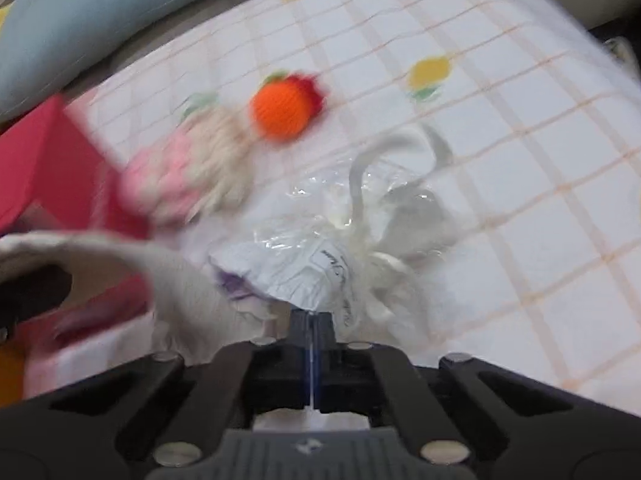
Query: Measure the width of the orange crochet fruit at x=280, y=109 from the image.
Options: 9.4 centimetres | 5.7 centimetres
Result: 5.7 centimetres
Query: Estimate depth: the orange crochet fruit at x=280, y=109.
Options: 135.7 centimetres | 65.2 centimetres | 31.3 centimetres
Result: 31.3 centimetres
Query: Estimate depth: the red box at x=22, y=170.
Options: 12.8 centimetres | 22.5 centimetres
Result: 22.5 centimetres
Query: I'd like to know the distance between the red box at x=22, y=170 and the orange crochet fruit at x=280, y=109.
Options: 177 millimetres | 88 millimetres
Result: 177 millimetres
